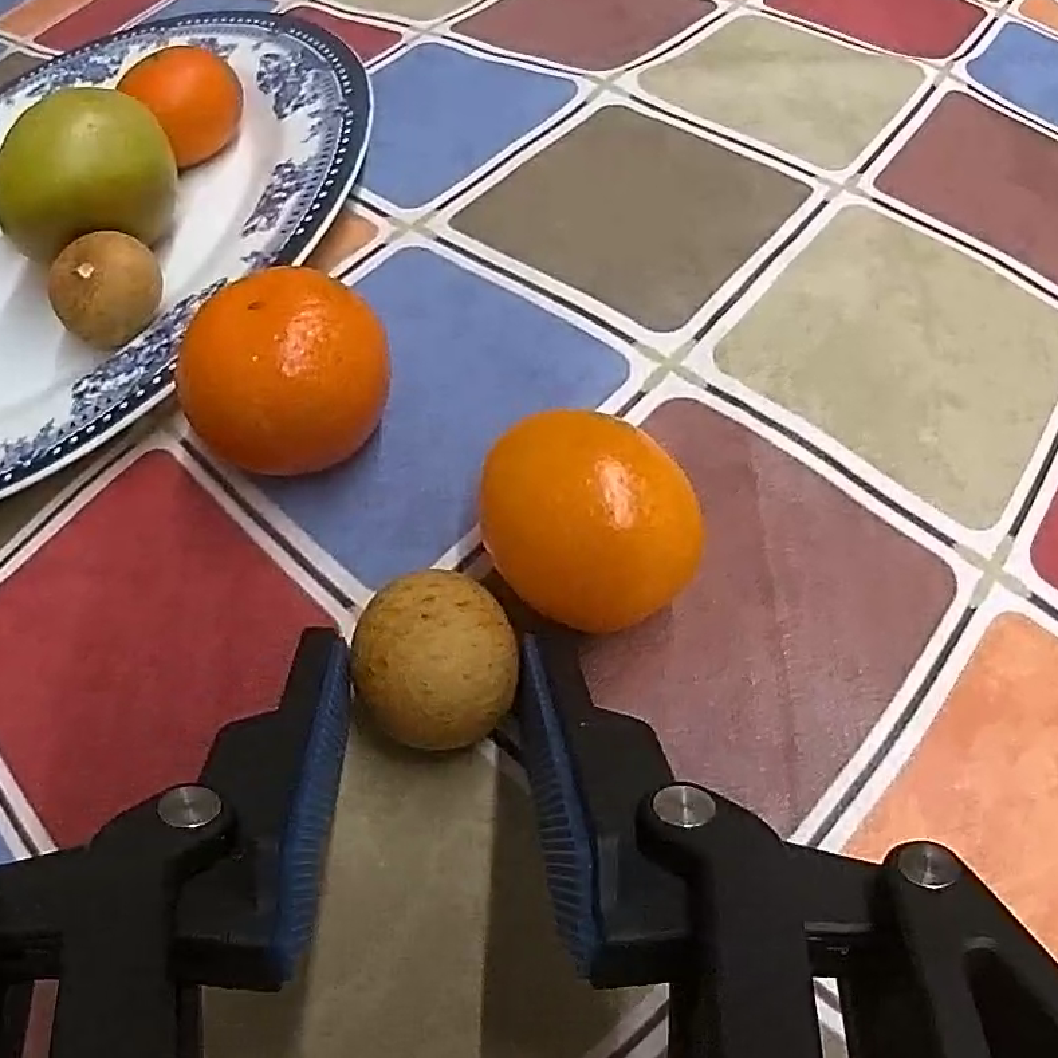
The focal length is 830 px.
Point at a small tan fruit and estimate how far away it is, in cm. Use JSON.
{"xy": [431, 640], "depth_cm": 11.2}
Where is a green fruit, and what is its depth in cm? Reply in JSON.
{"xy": [87, 161], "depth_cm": 17.6}
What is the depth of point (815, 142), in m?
0.19
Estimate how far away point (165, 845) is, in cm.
7.2
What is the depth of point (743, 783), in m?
0.11
